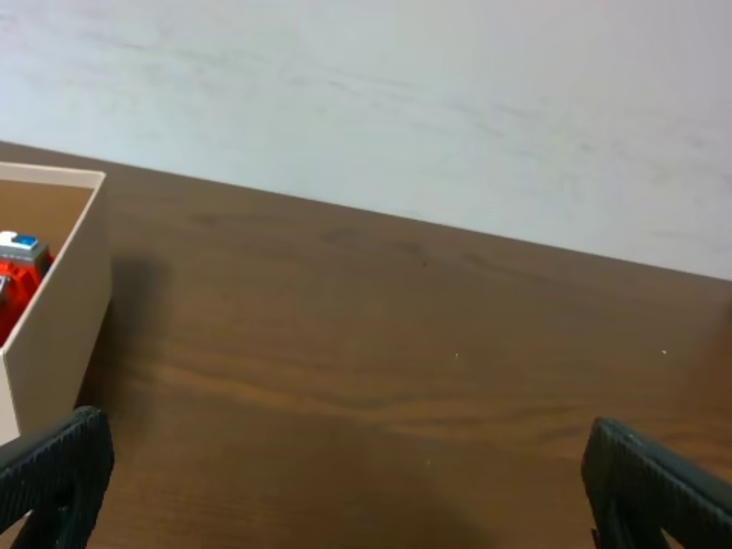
[request] What depth does the camera see point column 392, row 436 at, in m? Digits only.
[reply] 0.322
[request] What depth does the camera see point column 665, row 148 at, in m? Digits only.
[reply] 0.586
[request] What depth does the camera see point column 157, row 80 at, in m? Digits only.
[reply] 0.538
[request] What depth does the camera see point column 490, row 296 at, in m? Digits only.
[reply] 0.505
[request] What depth does the camera see point column 241, row 526 at, in m? Digits only.
[reply] 0.250
[request] What depth does the camera see point column 296, row 203 at, in m? Digits only.
[reply] 0.592
[request] From the camera, how far is point column 115, row 275, in m? Digits only.
[reply] 0.400
